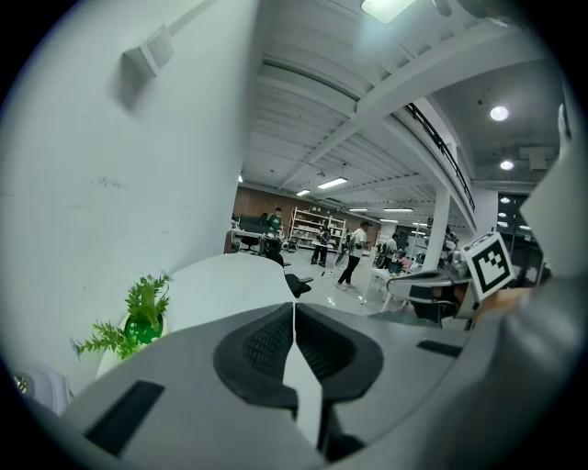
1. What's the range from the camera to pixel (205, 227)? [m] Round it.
~0.87 metres.
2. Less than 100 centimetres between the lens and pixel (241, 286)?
Yes.
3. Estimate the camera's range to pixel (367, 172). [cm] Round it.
~300 centimetres.
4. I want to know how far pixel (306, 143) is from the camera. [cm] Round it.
~243 centimetres.
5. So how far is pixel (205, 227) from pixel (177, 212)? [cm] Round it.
~42 centimetres.
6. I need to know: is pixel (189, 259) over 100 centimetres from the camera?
No.
